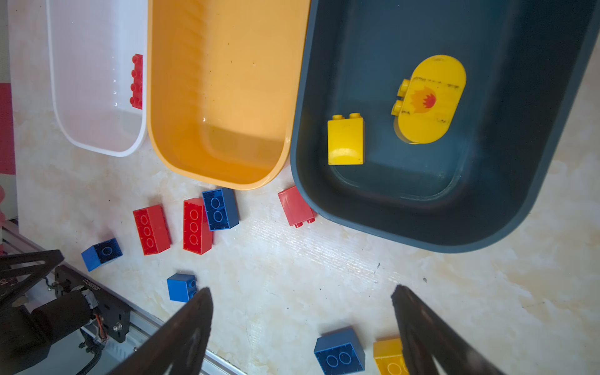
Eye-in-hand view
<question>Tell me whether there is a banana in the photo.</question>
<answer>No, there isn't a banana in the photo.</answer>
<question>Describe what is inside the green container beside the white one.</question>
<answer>The container beside the white one is orange-yellow rather than green, and it looks empty.</answer>
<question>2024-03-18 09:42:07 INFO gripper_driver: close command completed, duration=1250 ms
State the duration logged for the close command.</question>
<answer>The logged duration is 1250 ms.</answer>
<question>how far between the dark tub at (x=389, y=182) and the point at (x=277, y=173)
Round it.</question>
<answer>Straight line: 0.11 m.</answer>
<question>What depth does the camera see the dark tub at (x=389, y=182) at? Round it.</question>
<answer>0.21 m, roughly.</answer>
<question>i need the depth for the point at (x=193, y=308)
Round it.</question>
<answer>Somewhere near 0.08 m.</answer>
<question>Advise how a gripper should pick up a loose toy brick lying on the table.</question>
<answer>Grip it squarely across two opposite flat sides and lift it straight up.</answer>
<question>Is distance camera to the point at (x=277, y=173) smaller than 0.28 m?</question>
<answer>yes</answer>
